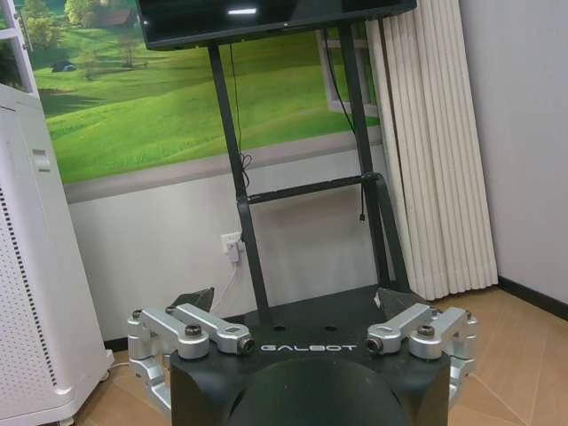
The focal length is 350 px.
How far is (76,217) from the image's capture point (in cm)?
147.8

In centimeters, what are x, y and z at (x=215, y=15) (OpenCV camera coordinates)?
(-22.1, -68.6, 117.9)

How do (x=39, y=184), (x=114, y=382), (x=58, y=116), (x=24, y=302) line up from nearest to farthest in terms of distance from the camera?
(x=24, y=302) < (x=39, y=184) < (x=114, y=382) < (x=58, y=116)

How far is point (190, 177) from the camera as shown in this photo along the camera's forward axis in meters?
1.493

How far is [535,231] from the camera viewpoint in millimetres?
1252

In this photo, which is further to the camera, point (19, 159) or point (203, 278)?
point (203, 278)

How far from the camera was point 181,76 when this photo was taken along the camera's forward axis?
56.69 inches

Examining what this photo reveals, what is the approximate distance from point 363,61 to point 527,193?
81.8 centimetres

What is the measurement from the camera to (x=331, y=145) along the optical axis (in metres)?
1.513

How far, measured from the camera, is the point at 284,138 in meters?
1.496

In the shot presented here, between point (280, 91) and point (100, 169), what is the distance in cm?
83.4

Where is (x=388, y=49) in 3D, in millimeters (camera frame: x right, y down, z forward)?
(422, -650, 1344)

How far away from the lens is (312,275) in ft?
5.187

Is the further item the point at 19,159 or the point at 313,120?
the point at 313,120

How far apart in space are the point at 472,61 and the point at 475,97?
13.8cm

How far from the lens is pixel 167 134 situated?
1.465m

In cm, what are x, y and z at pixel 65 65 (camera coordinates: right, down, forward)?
(-87.7, -61.6, 140.6)

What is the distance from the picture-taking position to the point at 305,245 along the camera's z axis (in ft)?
5.124

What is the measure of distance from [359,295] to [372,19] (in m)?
1.096

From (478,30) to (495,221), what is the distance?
755 millimetres

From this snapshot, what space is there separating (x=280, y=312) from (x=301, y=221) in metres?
0.403

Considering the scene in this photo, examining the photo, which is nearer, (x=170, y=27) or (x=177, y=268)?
(x=170, y=27)

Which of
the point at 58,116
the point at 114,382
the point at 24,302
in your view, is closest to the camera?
the point at 24,302
